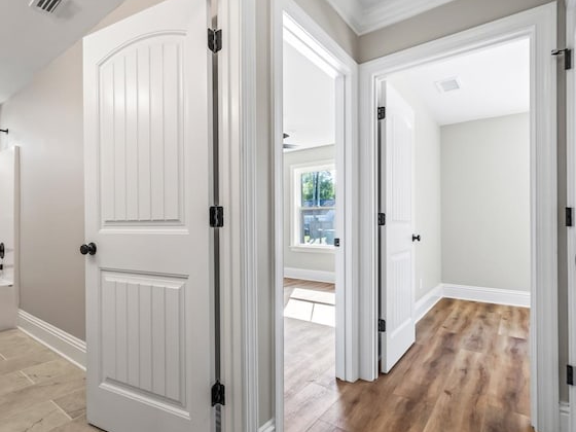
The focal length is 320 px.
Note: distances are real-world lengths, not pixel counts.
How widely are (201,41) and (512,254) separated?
15.2 feet

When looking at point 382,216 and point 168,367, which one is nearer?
point 168,367

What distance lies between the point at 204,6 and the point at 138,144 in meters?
0.67

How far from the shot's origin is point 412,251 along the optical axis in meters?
2.91

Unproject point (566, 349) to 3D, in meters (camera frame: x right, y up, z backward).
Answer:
(1.38, -0.66, -1.63)

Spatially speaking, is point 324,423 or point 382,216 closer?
point 324,423

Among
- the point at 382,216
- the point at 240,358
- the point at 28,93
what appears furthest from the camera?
the point at 28,93

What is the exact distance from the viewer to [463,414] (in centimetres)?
185

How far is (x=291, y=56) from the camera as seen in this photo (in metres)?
2.88

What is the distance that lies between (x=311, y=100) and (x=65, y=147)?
2.65 metres

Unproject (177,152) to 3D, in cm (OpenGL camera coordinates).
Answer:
(-49, 28, -142)

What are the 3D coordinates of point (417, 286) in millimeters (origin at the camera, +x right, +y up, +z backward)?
(1468, -806, -3709)

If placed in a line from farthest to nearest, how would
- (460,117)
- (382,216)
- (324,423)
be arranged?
1. (460,117)
2. (382,216)
3. (324,423)

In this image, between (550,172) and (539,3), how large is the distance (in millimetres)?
896

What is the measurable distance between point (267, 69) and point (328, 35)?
27.5 inches

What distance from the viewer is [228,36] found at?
133 centimetres

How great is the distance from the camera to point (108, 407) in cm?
162

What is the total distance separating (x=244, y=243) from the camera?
4.31 feet

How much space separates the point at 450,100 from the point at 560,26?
2.29 metres

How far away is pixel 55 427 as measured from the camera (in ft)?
5.54

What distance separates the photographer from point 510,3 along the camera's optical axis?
1.83 meters

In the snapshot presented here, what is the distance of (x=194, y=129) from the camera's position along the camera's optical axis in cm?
137

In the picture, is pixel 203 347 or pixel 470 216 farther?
pixel 470 216
